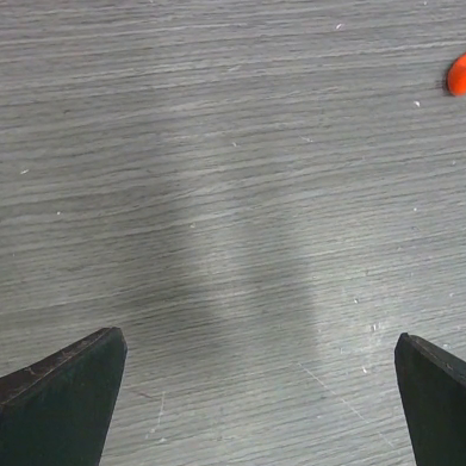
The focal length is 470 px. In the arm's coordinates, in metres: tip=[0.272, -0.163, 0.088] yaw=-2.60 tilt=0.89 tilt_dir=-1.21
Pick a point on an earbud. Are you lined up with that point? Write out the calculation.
Earbud: at (464, 74)
Going straight down, the gripper lands at: (226, 321)
Gap right in the picture ≈ 0.114 m
Gap up in the picture ≈ 0.120 m
Picture right, in the arm's axes = (cos(yaw), sin(yaw)) = (cos(-2.60), sin(-2.60)) = (-0.857, -0.516)
Picture up, in the arm's axes = (-sin(yaw), cos(yaw)) = (0.516, -0.857)
Move = gap right × picture right + gap up × picture up = 0.114 × (-0.857, -0.516) + 0.120 × (0.516, -0.857) = (-0.036, -0.162) m
Target = tip + move = (0.272, -0.163) + (-0.036, -0.162) = (0.236, -0.325) m
Length of the move = √((-0.036)² + (-0.162)²) = 0.166 m
Lined up (within 0.02 m)? 0.166 ≥ 0.02, so no
